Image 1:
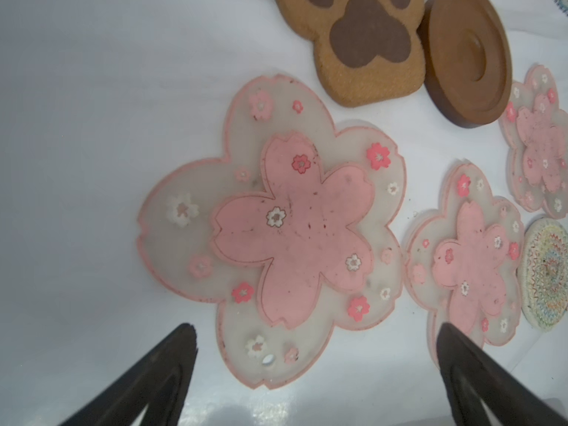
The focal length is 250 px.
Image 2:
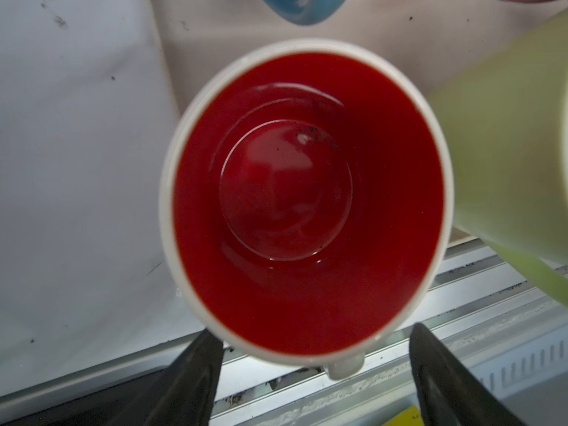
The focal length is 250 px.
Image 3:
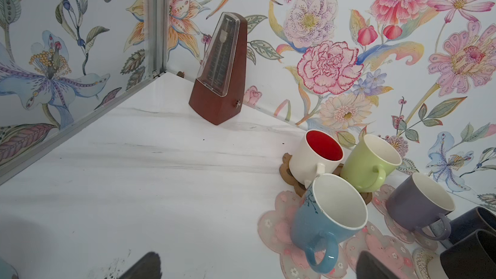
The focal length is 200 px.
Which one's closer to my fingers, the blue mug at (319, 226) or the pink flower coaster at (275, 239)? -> blue mug
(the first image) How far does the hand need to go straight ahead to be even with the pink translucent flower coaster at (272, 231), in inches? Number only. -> 2.1
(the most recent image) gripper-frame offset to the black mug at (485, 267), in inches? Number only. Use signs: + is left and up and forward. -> [-13.3, -7.6, +5.1]
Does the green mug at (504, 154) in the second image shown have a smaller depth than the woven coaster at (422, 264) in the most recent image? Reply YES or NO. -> YES
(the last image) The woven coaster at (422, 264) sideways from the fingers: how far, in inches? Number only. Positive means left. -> -12.3
